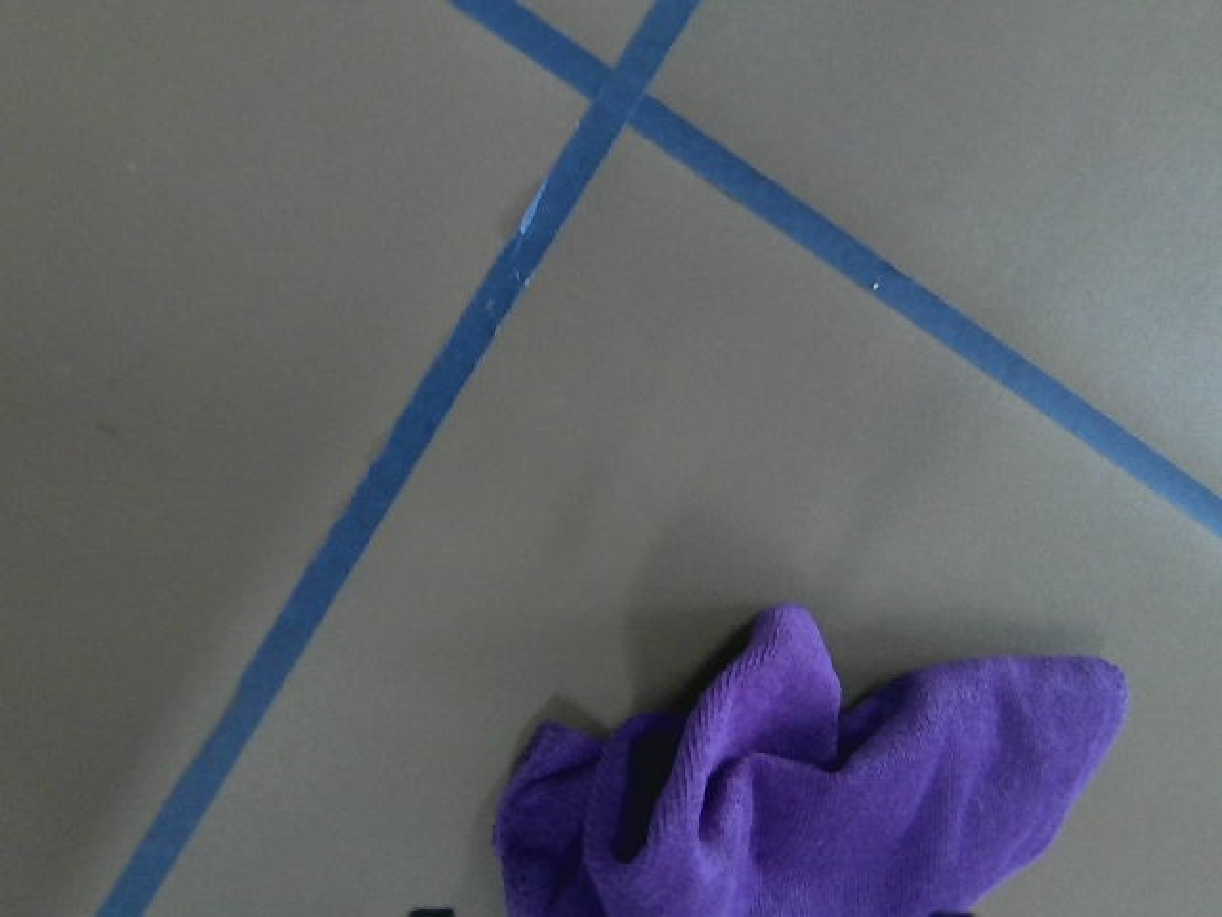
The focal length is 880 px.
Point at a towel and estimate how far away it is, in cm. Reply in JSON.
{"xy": [766, 803], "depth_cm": 21.0}
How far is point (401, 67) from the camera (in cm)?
21.9
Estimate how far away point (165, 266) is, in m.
0.213
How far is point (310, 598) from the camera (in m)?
0.227
